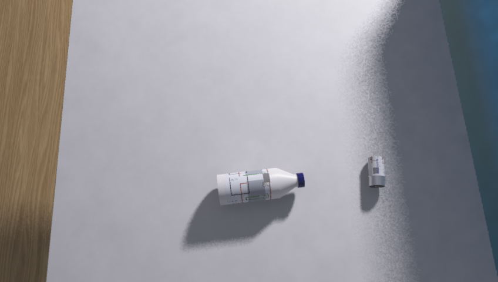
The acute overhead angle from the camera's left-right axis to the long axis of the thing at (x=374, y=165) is 87°.
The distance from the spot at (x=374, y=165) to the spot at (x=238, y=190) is 29 cm.
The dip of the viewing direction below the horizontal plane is 73°.
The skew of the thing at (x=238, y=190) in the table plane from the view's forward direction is 83°.
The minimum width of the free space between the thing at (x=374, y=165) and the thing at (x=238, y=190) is 14 cm.
